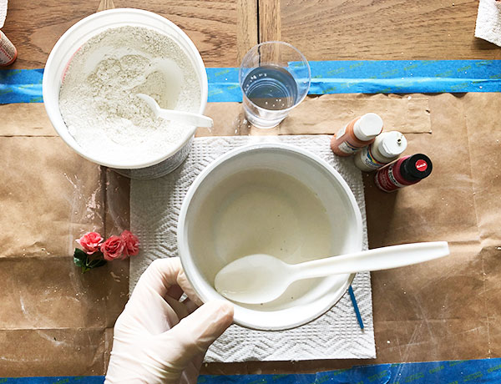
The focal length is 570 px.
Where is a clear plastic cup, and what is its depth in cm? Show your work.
Location: (273, 82)
Edges: (260, 127), (285, 42)
Size in the image = sqrt((285 - 260)^2 + (127 - 42)^2) = 89 px
Physical size: about 9.5 cm
Distance = focal length * physical size / size in the image = 570 * 9.5 / 89 = 60.8 cm
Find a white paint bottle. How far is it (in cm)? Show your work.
Location: (381, 151)
Edges: (356, 166), (404, 136)
Size in the image = sqrt((404 - 356)^2 + (166 - 136)^2) = 57 px
Physical size: about 5.7 cm
Distance = focal length * physical size / size in the image = 570 * 5.7 / 57 = 57.0 cm
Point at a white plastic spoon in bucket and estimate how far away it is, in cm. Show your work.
Location: (282, 275)
Edges: (214, 285), (447, 248)
Size in the image = sqrt((447 - 214)^2 + (285 - 248)^2) = 236 px
Physical size: about 20.5 cm
Distance = focal length * physical size / size in the image = 570 * 20.5 / 236 = 49.5 cm
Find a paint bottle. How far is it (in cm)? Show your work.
Location: (403, 172)
Edges: (376, 184), (431, 161)
Size in the image = sqrt((431 - 376)^2 + (184 - 161)^2) = 60 px
Physical size: about 6.0 cm
Distance = focal length * physical size / size in the image = 570 * 6.0 / 60 = 57.0 cm
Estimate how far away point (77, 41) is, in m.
0.542
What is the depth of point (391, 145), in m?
0.559
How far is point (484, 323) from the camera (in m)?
0.609
